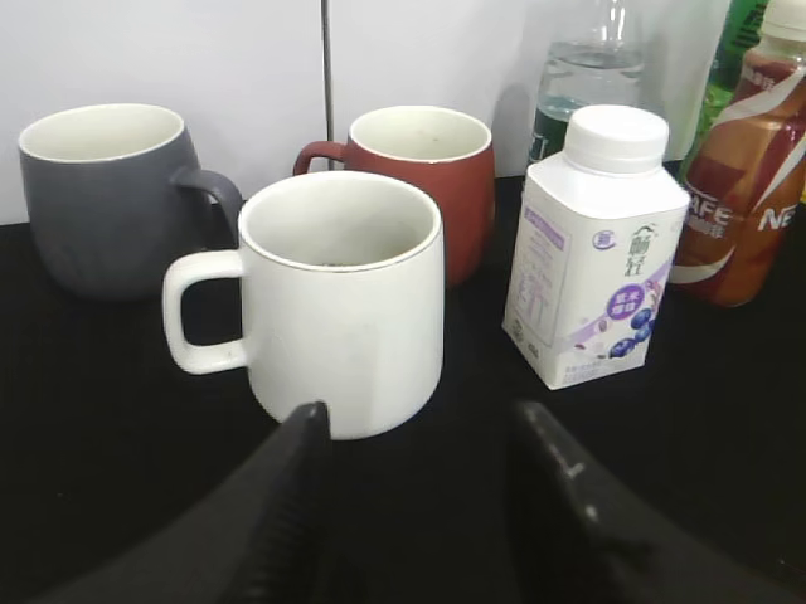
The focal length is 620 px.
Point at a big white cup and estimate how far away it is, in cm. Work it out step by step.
Pixel: (343, 303)
Endpoints: (163, 305), (443, 305)
Apparent span = 443 − 163 = 280 px
True span ≈ 11.2 cm
Distance = focal length × true span ÷ apparent span = 620 × 11.2 ÷ 280 = 24.8 cm
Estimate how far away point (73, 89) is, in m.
0.364
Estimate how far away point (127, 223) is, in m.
0.306
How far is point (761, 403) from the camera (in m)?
0.284
